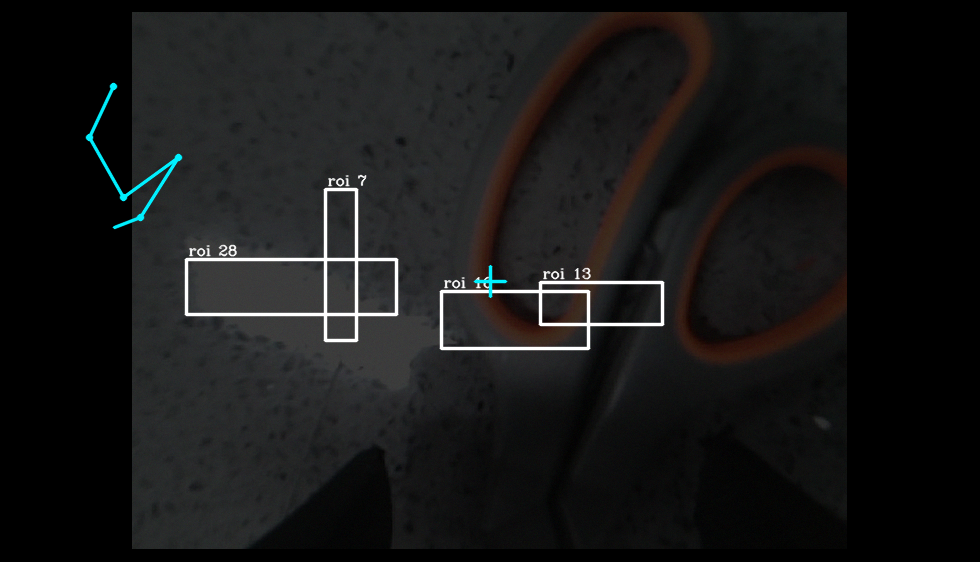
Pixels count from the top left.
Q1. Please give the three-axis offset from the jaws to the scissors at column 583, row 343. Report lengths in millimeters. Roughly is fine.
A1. 6 mm right, 24 mm up, 11 mm forward.

